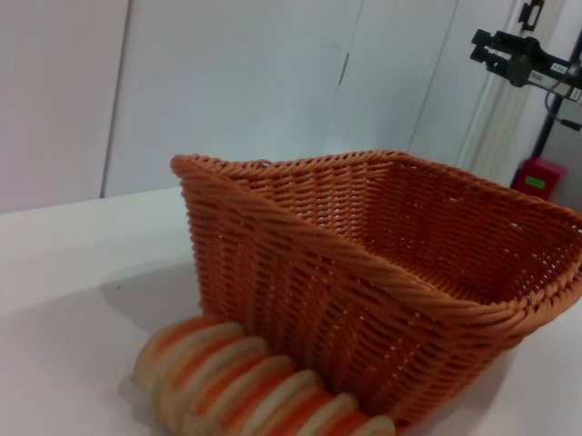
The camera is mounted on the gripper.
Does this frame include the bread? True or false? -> True
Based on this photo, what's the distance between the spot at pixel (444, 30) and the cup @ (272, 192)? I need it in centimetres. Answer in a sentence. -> I can't see the cup here.
